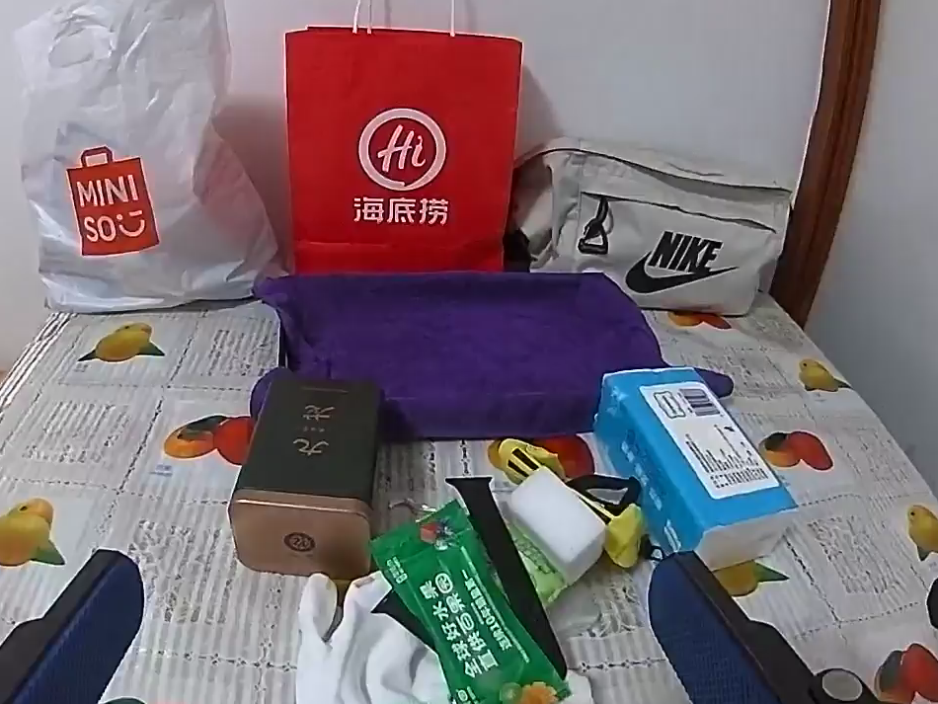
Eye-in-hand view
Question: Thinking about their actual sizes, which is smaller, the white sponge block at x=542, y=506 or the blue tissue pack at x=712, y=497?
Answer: white sponge block

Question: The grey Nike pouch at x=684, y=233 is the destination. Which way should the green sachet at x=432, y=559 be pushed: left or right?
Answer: right

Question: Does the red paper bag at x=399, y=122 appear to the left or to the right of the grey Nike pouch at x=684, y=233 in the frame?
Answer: left

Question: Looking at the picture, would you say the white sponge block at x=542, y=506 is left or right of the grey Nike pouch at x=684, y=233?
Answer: left

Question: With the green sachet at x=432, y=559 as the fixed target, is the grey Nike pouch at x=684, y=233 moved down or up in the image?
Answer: down

